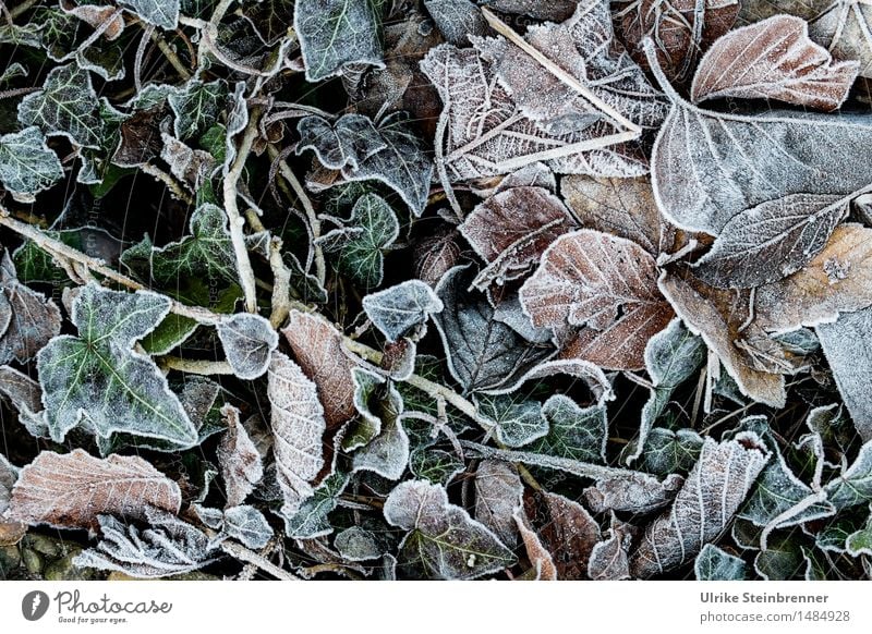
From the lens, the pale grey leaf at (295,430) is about fifty-two centimetres away.
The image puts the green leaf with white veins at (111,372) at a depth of fifty-two centimetres.
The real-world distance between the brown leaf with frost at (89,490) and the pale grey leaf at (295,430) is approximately nine centimetres.
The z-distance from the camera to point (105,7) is fifty-three centimetres.
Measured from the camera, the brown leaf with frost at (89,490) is fifty-four centimetres away.
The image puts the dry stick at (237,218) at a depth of fifty-two centimetres.
